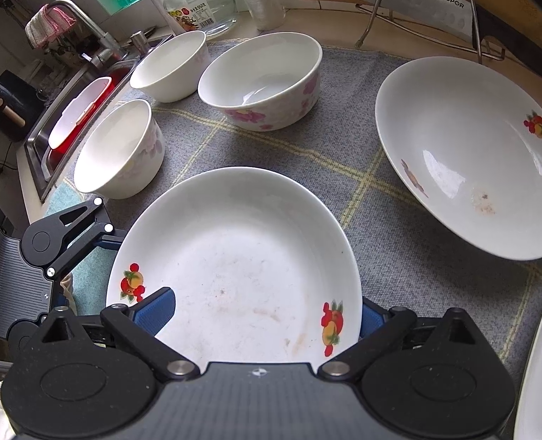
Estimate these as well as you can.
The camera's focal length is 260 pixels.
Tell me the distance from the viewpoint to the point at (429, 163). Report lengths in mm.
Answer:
163 mm
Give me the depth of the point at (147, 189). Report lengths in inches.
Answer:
9.7 in
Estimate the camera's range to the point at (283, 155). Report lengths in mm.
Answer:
210 mm
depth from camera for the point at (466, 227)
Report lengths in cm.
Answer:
12.5 cm
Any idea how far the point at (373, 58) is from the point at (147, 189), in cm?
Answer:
27.3 cm
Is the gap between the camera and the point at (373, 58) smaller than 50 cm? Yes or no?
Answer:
Yes
